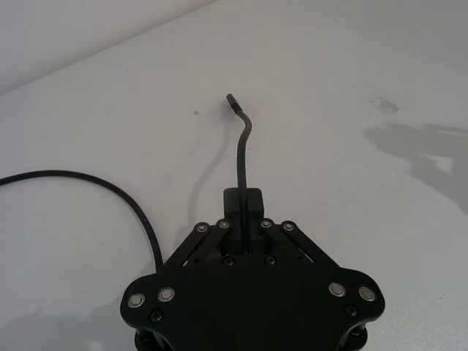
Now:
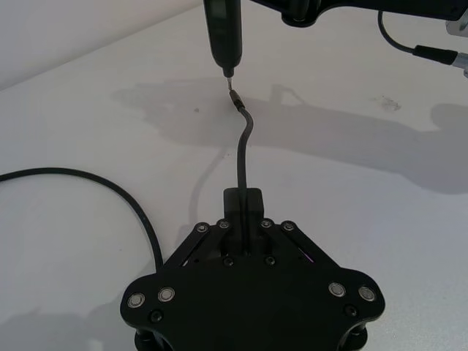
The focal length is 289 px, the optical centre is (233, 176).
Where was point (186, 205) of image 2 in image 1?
[185, 207]
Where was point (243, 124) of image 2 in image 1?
[242, 126]
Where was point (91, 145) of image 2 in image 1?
[91, 148]
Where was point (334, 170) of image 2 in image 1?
[332, 172]
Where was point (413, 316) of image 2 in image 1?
[411, 317]
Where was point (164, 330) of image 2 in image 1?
on the gripper
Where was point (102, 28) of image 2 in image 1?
[102, 31]
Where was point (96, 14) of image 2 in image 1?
[97, 19]
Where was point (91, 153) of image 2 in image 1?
[91, 155]
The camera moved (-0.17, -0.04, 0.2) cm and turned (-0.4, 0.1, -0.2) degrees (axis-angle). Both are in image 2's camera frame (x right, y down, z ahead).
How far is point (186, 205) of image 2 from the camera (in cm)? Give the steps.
In image 1: (185, 207)
Lens distortion: small
With the camera's turn undone = (185, 207) rotated by (0.4, -0.1, 0.2) degrees = (184, 205)
Disparity in x = 184 − 186 = -2 px, too small to triangulate
Depth ≈ 23.9 cm
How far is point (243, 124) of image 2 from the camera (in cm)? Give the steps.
In image 1: (242, 126)
Lens distortion: small
With the camera's turn undone = (242, 126) rotated by (0.4, -0.1, 0.2) degrees = (242, 124)
Disparity in x = 242 − 243 = -1 px, too small to triangulate
Depth ≈ 28.7 cm
